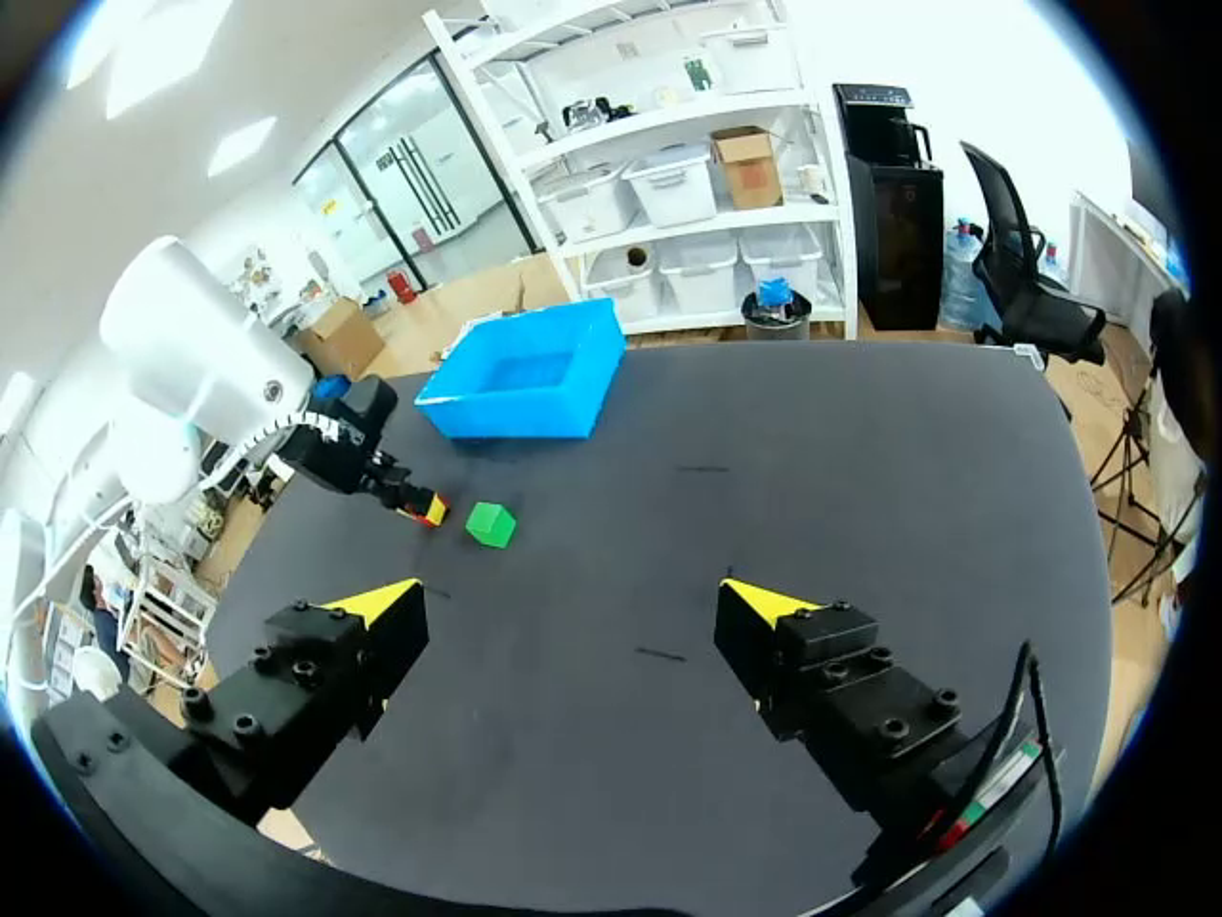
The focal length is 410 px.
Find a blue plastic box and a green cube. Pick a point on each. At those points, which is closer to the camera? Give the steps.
Blue plastic box: pixel (527, 377), depth: about 53.6 cm
Green cube: pixel (489, 524), depth: about 35.0 cm
Depths: 35.0 < 53.6
Closer: green cube
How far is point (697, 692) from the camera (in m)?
0.217
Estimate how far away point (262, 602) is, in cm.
44.6
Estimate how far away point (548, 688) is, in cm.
25.5
